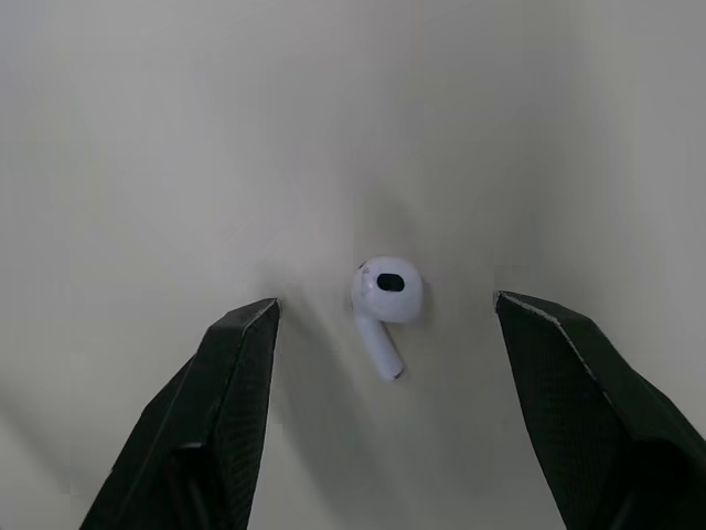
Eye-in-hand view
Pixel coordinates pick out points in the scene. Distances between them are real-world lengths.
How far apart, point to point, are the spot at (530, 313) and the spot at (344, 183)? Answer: 1.9 in
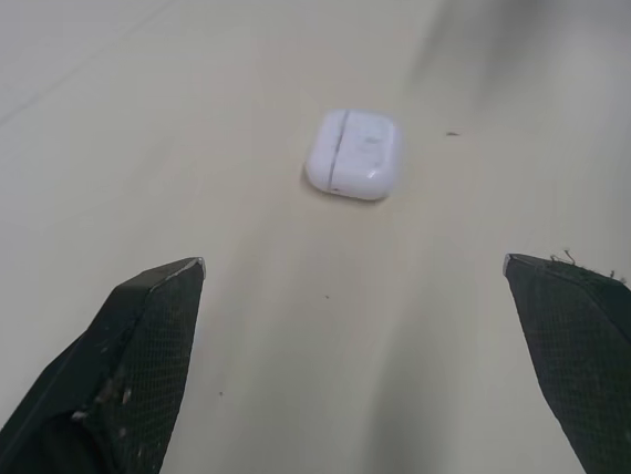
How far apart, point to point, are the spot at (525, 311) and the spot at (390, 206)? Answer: 4.6 in
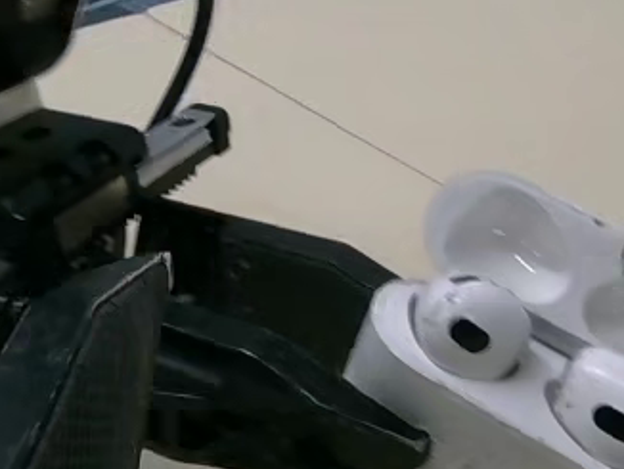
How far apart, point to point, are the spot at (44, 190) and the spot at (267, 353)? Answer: 2.1 in
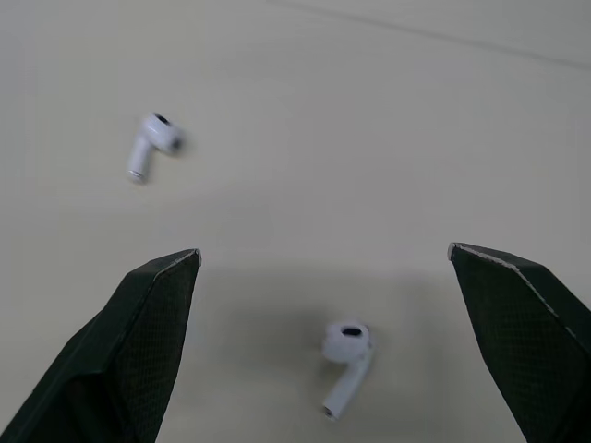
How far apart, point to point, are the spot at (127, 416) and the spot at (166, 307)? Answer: 0.9 in
